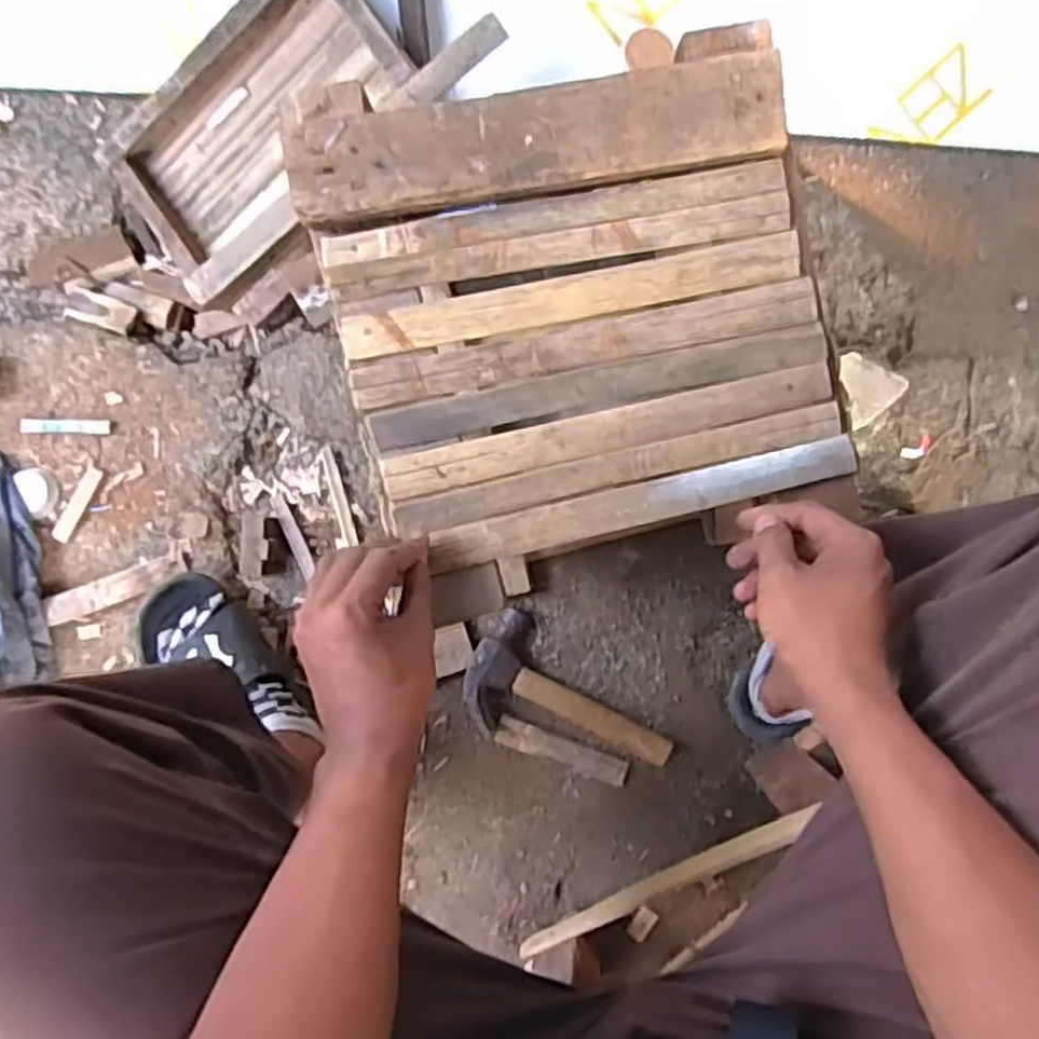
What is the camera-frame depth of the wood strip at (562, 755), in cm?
86.3
